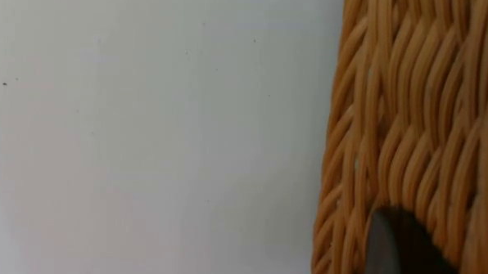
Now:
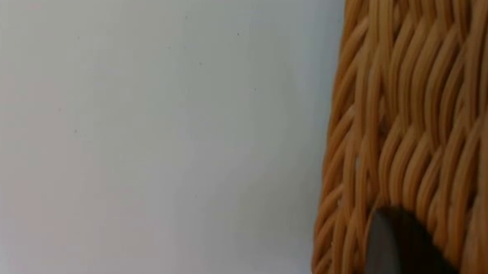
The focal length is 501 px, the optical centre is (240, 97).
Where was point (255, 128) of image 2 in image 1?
[254, 126]
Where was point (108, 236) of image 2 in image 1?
[107, 233]
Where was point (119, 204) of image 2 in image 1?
[119, 201]
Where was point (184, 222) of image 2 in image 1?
[183, 219]
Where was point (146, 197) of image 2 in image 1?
[145, 194]
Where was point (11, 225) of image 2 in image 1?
[10, 220]
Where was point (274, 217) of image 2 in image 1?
[273, 215]
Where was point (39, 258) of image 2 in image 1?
[38, 254]
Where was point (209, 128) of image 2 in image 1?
[208, 125]
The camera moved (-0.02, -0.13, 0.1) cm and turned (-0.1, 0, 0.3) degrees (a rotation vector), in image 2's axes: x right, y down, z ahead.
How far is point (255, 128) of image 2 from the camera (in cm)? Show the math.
Match in image 1: (254, 126)
Lens distortion: small
With the camera's turn undone = (254, 126) rotated by (0.1, 0, -0.3) degrees = (254, 125)
Shift in y = 125 - 128 = -3 px, too small to triangulate
Depth by eye ≈ 25.8 cm
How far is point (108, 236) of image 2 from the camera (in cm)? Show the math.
Match in image 1: (107, 233)
Lens distortion: small
With the camera's turn undone = (107, 233) rotated by (0.1, 0, -0.3) degrees = (108, 233)
Shift in y = 233 - 236 = -3 px, too small to triangulate
Depth by eye ≈ 22.4 cm
